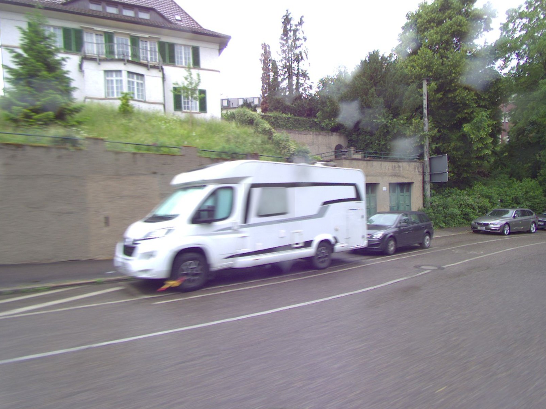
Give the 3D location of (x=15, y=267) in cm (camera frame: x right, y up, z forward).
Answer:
(-646, -153, 857)

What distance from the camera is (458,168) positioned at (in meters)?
25.2

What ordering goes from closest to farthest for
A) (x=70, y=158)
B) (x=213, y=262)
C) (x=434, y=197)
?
(x=213, y=262)
(x=70, y=158)
(x=434, y=197)

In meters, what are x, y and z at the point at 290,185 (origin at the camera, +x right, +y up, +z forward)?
(0.44, 0.45, 8.23)

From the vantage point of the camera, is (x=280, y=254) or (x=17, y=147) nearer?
(x=280, y=254)

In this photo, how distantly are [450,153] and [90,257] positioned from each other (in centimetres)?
2507

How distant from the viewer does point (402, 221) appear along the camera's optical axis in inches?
468

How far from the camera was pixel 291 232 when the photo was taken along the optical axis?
816cm

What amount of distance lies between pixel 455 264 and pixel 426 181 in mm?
13920

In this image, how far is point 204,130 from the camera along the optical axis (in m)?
18.7

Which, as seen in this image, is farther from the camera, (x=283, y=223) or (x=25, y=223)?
(x=25, y=223)

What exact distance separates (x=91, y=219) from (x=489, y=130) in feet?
101

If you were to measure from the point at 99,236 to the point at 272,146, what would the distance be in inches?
463

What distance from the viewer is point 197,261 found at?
6647mm

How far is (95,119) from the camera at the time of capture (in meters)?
15.3

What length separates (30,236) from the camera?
9.08 m

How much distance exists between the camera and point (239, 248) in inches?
285

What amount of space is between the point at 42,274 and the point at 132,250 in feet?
9.36

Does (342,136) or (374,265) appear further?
(342,136)

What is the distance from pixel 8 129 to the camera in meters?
11.0

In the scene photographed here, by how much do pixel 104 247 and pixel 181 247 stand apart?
476cm

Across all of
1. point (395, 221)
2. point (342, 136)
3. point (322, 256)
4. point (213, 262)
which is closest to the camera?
point (213, 262)

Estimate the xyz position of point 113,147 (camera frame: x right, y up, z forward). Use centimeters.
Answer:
(-583, 201, 1243)
